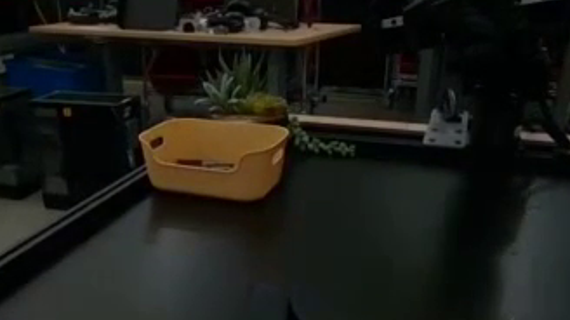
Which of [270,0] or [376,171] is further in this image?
[270,0]

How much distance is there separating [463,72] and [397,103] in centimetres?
295.4

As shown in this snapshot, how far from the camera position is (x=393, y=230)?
0.533 metres

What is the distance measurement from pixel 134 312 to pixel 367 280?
0.182 meters

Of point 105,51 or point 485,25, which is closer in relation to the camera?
point 485,25

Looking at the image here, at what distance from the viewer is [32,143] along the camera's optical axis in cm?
263.2

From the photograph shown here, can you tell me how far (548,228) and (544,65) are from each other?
0.676ft

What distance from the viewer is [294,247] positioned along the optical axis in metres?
0.498

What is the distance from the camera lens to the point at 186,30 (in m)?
2.759

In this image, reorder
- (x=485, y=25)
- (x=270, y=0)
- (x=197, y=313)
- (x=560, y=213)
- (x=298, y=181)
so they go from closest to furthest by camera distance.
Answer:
1. (x=197, y=313)
2. (x=485, y=25)
3. (x=560, y=213)
4. (x=298, y=181)
5. (x=270, y=0)

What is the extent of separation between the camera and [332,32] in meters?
2.807

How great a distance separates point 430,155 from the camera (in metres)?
0.730

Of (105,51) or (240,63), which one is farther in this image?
(105,51)

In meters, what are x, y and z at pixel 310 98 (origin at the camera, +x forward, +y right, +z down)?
(3.602, 0.147, -0.379)

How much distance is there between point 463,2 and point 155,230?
340 mm

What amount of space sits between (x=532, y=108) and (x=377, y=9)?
0.252m

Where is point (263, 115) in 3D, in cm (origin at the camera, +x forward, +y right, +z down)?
(68.3, -2.8, -5.2)

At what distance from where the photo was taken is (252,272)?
1.496ft

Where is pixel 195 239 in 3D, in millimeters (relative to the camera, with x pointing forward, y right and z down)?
(510, -83, 73)

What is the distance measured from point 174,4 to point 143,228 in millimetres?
2489

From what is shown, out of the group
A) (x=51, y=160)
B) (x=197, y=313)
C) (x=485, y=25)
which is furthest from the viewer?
(x=51, y=160)

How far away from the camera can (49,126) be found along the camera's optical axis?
251.7 centimetres

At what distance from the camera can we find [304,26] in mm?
3038
